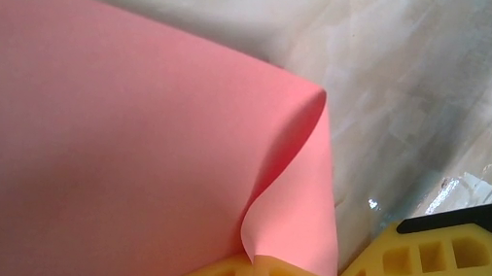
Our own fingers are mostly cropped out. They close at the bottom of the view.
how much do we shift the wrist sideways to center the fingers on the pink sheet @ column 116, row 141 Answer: The lateral move that lines the hand up with the pink sheet @ column 116, row 141 is 20 millimetres to the left.
